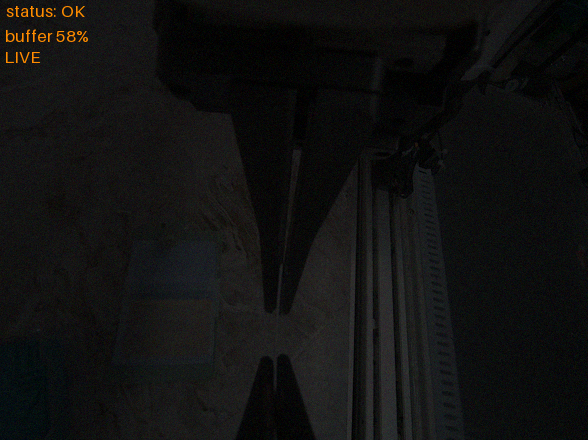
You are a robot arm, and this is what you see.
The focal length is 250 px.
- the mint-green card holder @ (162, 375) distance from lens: 23.3 centimeters.
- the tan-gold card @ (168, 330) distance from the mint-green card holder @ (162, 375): 3.9 centimeters.
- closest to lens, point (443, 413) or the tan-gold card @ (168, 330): The tan-gold card @ (168, 330).
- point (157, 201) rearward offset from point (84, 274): 5.8 centimeters.
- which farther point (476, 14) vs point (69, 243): Point (69, 243).
